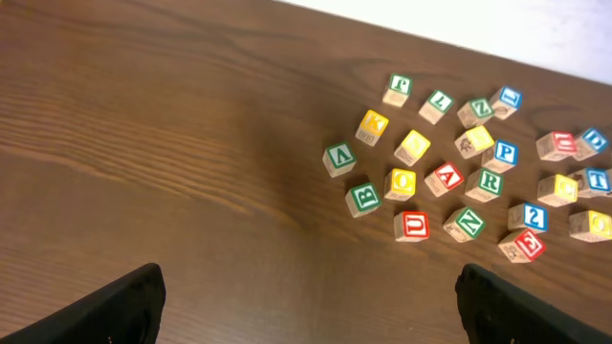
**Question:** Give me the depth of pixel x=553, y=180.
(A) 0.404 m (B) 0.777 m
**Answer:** A

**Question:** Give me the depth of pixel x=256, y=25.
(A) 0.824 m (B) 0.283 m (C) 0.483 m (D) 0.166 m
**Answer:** C

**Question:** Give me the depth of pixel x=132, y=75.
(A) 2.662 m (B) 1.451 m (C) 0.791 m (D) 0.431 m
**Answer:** D

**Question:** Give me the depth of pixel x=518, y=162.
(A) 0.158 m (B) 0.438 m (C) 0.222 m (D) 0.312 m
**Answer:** B

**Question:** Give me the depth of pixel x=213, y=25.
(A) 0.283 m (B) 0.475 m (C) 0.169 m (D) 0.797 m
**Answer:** B

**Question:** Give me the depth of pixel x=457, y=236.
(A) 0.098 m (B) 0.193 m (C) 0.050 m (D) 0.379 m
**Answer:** D

